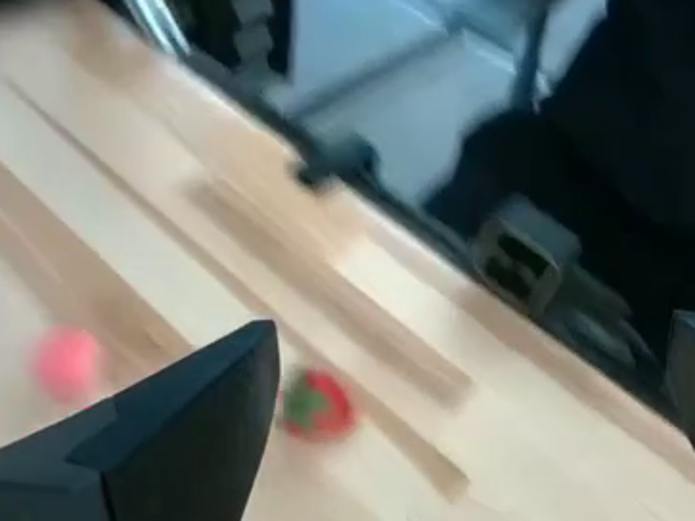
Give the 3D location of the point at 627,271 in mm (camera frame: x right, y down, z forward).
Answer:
(338, 13, 720)

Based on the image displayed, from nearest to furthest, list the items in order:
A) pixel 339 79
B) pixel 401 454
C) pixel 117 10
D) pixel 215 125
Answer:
pixel 401 454 < pixel 215 125 < pixel 117 10 < pixel 339 79

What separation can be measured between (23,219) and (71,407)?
0.126m

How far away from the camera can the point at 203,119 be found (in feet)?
1.433

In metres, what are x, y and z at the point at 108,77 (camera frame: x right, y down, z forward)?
(-0.169, -0.130, 0.454)

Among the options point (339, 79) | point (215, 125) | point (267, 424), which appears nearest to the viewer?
point (267, 424)

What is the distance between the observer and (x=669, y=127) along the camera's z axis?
2.056 feet

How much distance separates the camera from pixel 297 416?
11.18 inches

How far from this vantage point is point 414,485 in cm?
29.1

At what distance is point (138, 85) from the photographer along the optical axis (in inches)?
17.84

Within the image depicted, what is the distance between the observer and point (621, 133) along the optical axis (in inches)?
26.65

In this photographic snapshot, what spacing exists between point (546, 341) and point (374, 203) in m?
0.138

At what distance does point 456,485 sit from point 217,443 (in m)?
0.234

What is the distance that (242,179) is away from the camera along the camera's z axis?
404 millimetres

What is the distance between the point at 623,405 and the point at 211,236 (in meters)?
0.251

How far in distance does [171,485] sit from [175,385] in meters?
0.013

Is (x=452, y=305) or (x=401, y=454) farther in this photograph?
(x=452, y=305)

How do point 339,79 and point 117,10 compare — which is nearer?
point 117,10

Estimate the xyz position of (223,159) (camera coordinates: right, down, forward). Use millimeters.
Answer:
(-80, -66, 414)

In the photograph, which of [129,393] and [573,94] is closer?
[129,393]

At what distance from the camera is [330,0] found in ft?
6.585

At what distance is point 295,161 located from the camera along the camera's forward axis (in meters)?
0.417

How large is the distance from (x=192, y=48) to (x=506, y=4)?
0.534m
